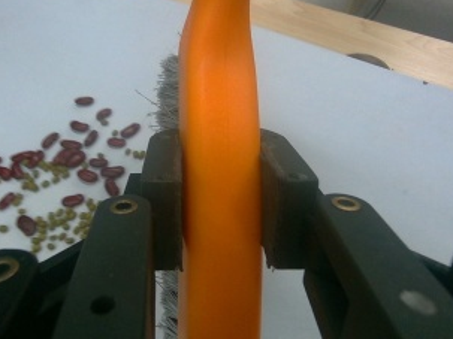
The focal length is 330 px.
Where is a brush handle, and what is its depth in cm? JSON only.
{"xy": [220, 278], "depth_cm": 7.8}
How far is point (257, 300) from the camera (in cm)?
8.2
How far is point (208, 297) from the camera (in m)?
0.076
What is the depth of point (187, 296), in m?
0.079
